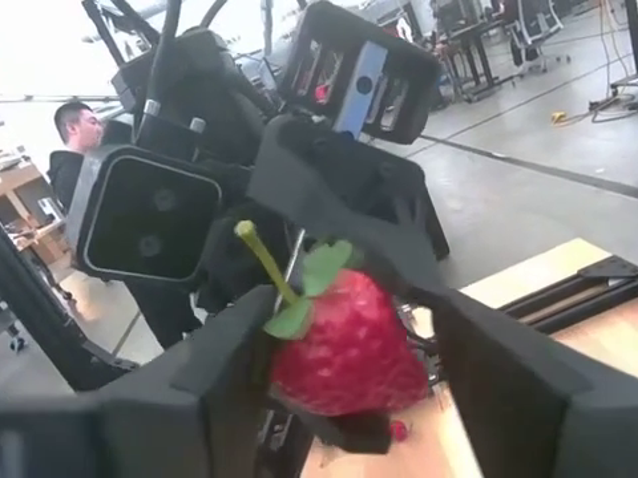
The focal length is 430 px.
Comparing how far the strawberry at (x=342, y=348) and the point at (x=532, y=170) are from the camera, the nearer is the strawberry at (x=342, y=348).
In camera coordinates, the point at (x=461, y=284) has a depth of 223 cm.
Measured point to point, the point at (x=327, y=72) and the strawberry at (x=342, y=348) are 11 cm apart.
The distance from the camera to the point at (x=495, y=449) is 8 cm.
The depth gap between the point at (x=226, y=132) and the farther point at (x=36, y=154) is 379 cm.
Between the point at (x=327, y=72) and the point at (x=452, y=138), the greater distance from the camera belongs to the point at (x=452, y=138).
